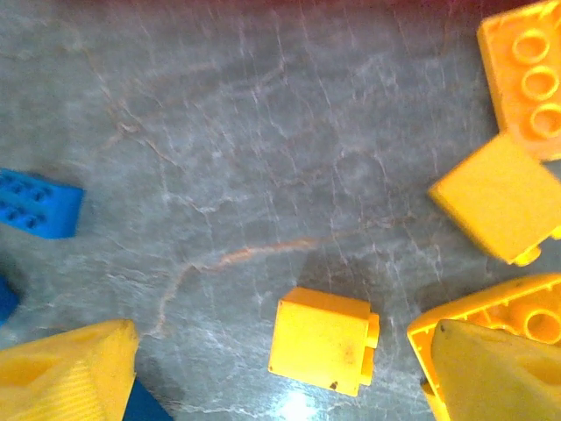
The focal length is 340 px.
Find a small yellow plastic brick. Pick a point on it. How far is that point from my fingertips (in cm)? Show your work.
Where the fingertips would meet: pixel (285, 336), depth ≈ 9.3 cm
Small yellow plastic brick: pixel (320, 340), depth ≈ 14.1 cm
Forward = object depth − fingertip depth = 14.1 − 9.3 = 4.8 cm
Right of the fingertips ≈ 1.5 cm
Down from the fingertips ≈ 2.0 cm
Total distance = √(forward² + right² + down²) = √(4.8² + 1.5² + 2.0²) = 5.4 cm
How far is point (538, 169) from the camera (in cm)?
12.3
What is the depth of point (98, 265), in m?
0.210
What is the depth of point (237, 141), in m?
0.188
